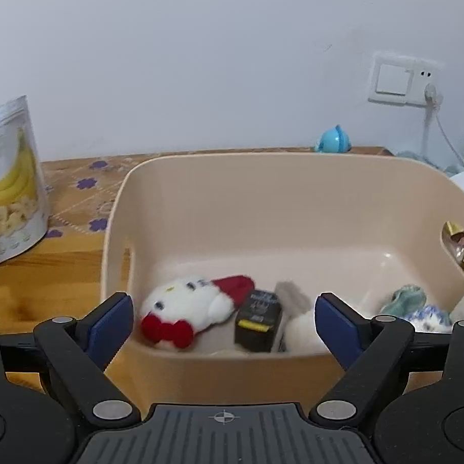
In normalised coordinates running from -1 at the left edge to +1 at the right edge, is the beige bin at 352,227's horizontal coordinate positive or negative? Positive.
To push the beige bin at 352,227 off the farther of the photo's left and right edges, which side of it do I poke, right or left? Right.
